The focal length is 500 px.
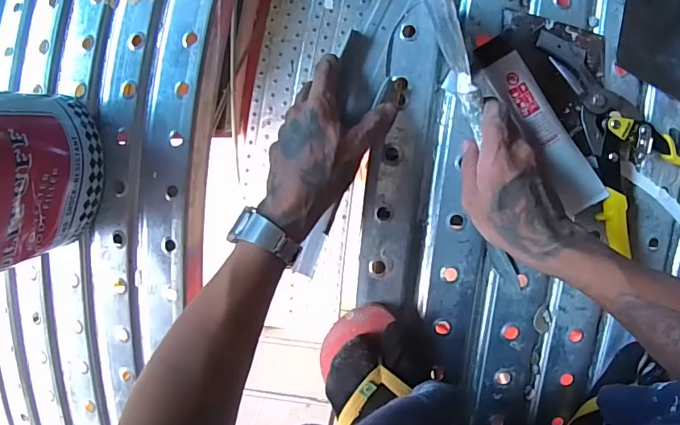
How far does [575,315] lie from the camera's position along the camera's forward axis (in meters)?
0.447

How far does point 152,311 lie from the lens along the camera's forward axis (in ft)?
1.658

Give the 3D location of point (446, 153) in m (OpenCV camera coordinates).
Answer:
(0.096, -0.055, 0.444)

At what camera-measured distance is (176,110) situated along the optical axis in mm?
473

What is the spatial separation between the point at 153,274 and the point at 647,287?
0.461m

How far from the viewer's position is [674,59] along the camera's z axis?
394mm

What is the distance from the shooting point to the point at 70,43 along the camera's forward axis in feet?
1.594

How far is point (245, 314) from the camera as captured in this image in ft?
1.111

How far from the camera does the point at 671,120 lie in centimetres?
40.3

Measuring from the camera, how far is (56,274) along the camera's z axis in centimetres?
51.9

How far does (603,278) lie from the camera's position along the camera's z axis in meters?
0.313

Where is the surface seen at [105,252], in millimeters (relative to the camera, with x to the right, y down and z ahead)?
(-264, 36, 504)

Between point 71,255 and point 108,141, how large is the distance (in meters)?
0.134

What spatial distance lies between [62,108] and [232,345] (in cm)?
31.7

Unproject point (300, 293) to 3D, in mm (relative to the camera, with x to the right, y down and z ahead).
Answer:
(-160, 312, 1931)
